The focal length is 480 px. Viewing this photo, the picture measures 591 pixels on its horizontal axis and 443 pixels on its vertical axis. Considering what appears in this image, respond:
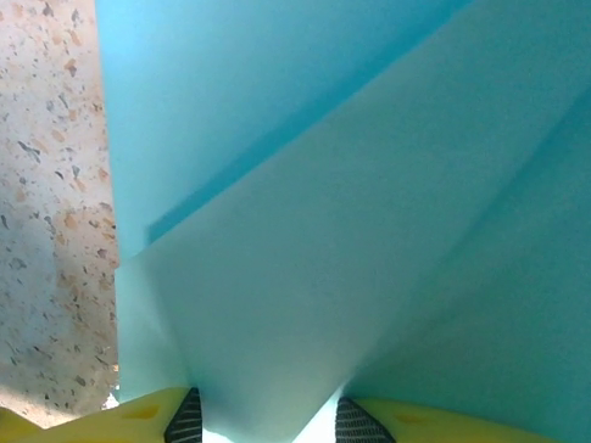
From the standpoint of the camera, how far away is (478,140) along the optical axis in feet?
0.204

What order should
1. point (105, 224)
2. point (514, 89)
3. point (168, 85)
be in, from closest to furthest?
point (514, 89)
point (168, 85)
point (105, 224)

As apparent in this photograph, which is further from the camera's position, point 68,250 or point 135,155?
point 68,250

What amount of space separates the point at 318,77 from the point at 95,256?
0.219 ft

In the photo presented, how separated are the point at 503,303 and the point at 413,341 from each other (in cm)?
1.5

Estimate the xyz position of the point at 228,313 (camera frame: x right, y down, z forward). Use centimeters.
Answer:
(-1.3, 1.8, 9.0)

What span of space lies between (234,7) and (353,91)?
2.2 cm

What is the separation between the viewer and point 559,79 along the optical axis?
5.6cm

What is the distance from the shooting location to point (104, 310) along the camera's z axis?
111 mm

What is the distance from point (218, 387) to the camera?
0.325 ft

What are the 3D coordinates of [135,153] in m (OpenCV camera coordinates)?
(-0.030, -0.013, 0.088)

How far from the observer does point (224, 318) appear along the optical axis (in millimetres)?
91

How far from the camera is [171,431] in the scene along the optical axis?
0.233ft

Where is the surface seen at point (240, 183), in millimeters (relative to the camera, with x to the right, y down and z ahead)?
(-9, -6, 79)

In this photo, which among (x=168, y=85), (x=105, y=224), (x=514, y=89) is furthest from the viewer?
(x=105, y=224)

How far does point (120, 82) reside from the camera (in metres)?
0.083

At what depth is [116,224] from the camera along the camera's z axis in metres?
0.098

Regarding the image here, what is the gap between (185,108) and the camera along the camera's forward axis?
7.9 centimetres

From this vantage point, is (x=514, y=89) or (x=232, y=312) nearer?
(x=514, y=89)

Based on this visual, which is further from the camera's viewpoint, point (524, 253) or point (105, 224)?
point (105, 224)

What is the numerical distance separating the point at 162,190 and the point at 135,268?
0.020 m

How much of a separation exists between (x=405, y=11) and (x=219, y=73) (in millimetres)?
29
